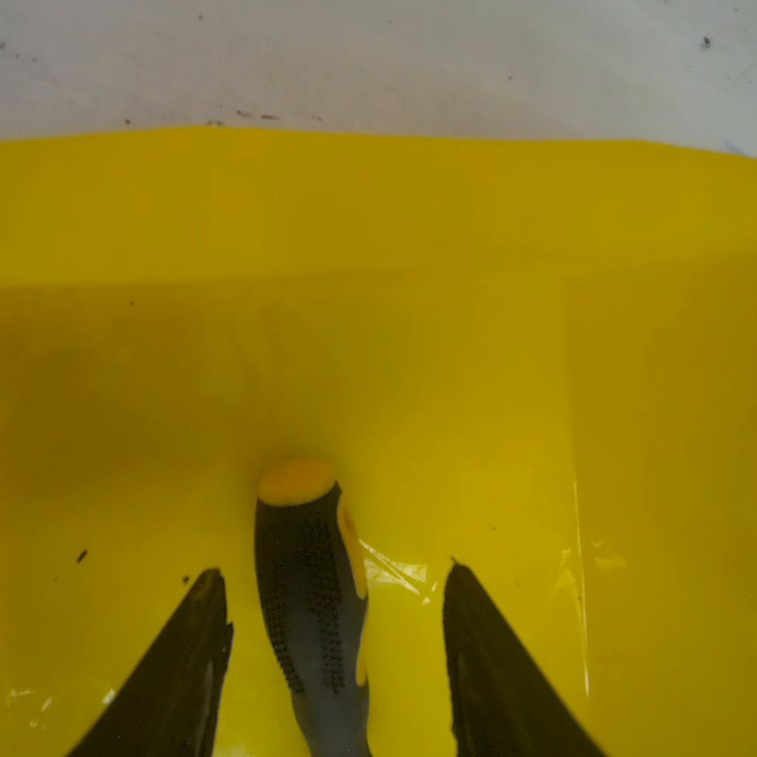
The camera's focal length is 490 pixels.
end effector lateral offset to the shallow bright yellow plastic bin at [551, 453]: 6.8 cm to the right
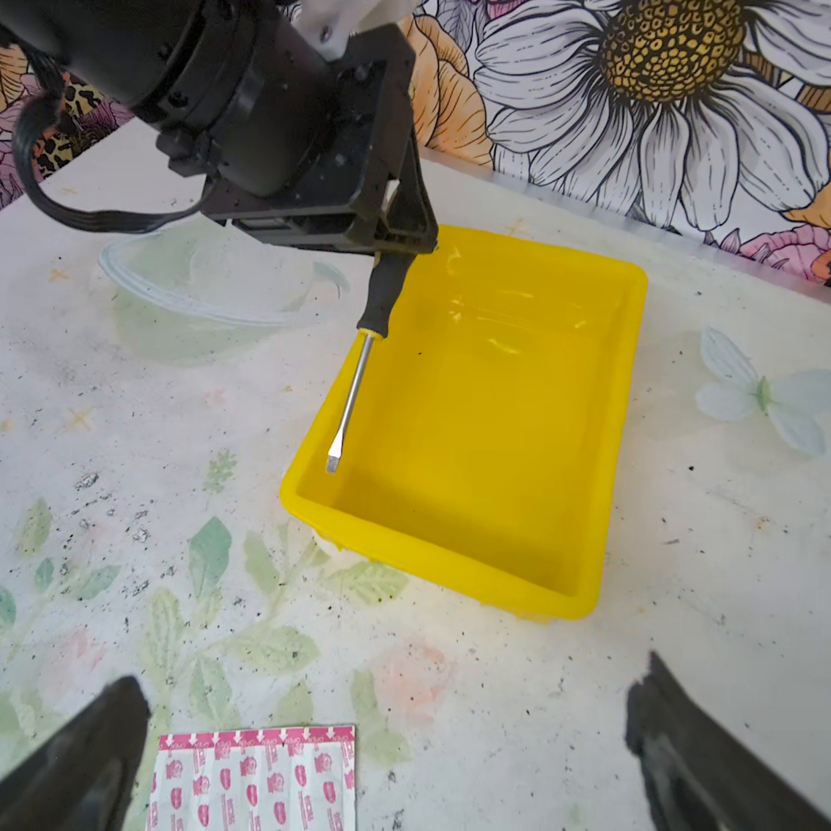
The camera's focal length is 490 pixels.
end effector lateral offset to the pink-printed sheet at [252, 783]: 7.6 cm to the left
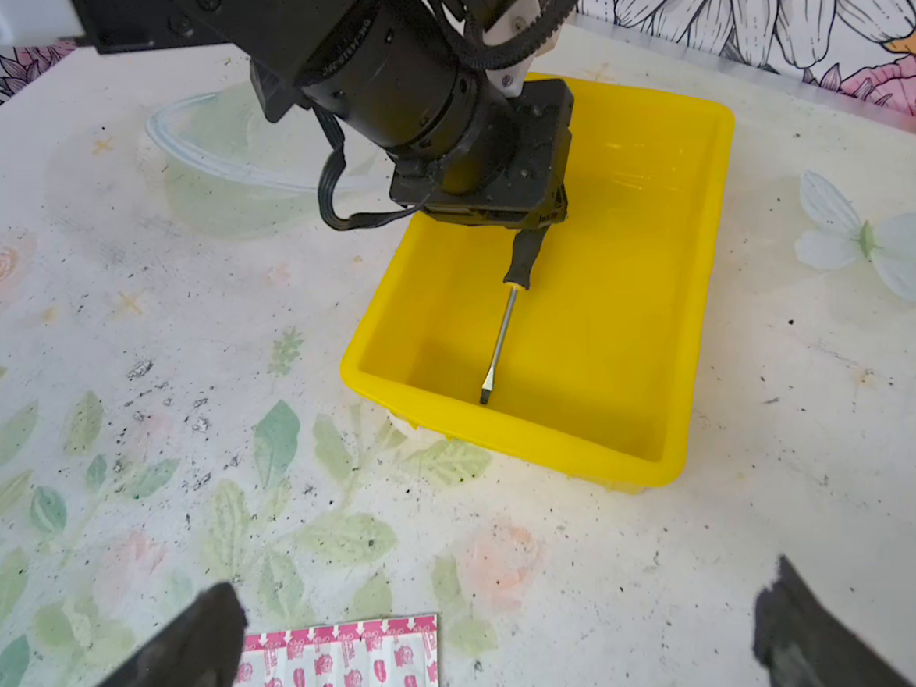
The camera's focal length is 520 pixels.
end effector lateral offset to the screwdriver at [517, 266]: 1.5 cm to the right
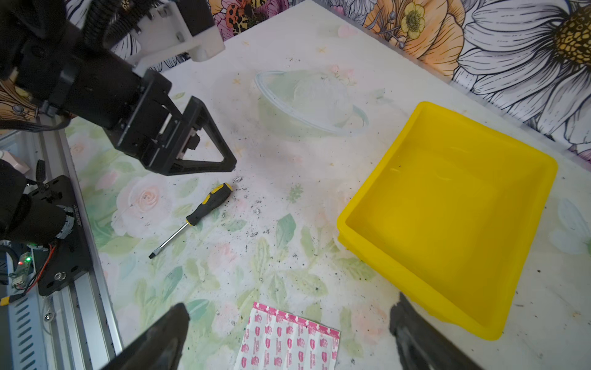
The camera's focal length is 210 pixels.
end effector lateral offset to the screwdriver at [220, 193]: 10.8 cm to the left
